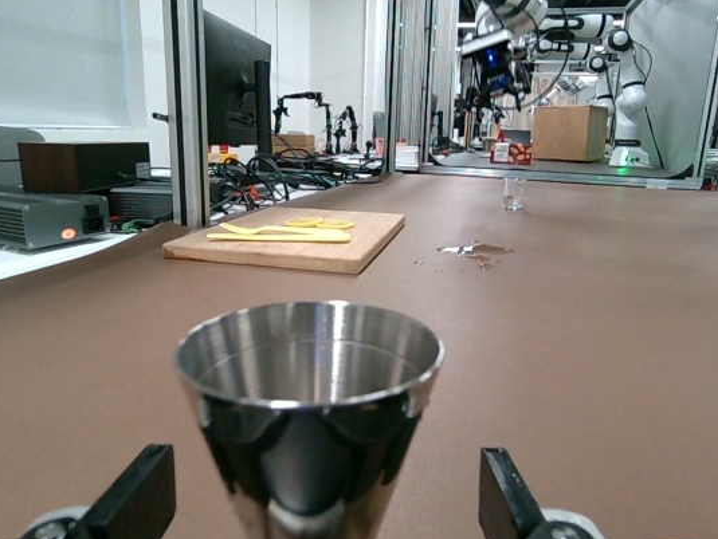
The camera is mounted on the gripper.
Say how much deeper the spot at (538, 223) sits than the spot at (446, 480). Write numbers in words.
Six hundred eighty millimetres
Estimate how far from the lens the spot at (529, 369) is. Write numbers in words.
Three hundred fifty-two millimetres
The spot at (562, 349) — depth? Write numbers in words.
Three hundred eighty-six millimetres
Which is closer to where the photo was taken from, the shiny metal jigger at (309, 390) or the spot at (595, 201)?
The shiny metal jigger at (309, 390)
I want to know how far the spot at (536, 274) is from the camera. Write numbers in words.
Five hundred ninety-two millimetres
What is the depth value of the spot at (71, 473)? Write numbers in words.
Two hundred thirty-six millimetres
